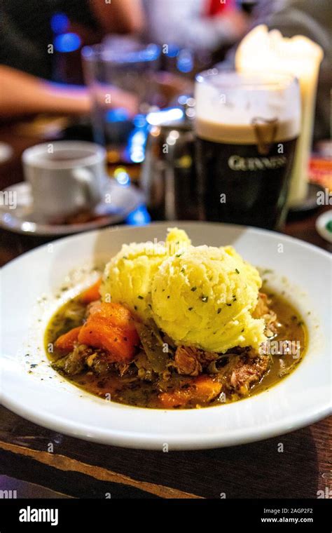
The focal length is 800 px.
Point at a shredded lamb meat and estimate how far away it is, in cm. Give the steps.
Position in the image: (192, 360)
Opposite edges: (174, 362), (218, 356)
Size in pixels = √((218 - 174)² + (362 - 356)²) = 44 px
Real size ≈ 3.1 cm
Distance from the camera = focal length · real size / size in pixels = 800 · 3.1 / 44 = 56.4 cm
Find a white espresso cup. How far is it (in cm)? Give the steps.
Position in the image: (64, 177)
Opposite edges: (31, 188), (104, 163)
Size in pixels = √((104 - 31)² + (188 - 163)²) = 77 px
Real size ≈ 7.8 cm
Distance from the camera = focal length · real size / size in pixels = 800 · 7.8 / 77 = 81.0 cm
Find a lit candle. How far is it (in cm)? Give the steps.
Position in the image: (293, 64)
Opposite edges: (273, 30), (304, 198)
Size in pixels = √((304 - 273)² + (198 - 30)²) = 171 px
Real size ≈ 17.2 cm
Distance from the camera = focal length · real size / size in pixels = 800 · 17.2 / 171 = 80.5 cm
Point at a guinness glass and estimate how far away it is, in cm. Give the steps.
Position in the image: (246, 146)
Opposite edges: (243, 223), (247, 74)
Size in pixels = √((247 - 243)² + (223 - 74)²) = 149 px
Real size ≈ 13.4 cm
Distance from the camera = focal length · real size / size in pixels = 800 · 13.4 / 149 = 71.9 cm
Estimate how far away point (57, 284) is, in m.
0.66
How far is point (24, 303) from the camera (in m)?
0.62
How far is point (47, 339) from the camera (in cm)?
60.4
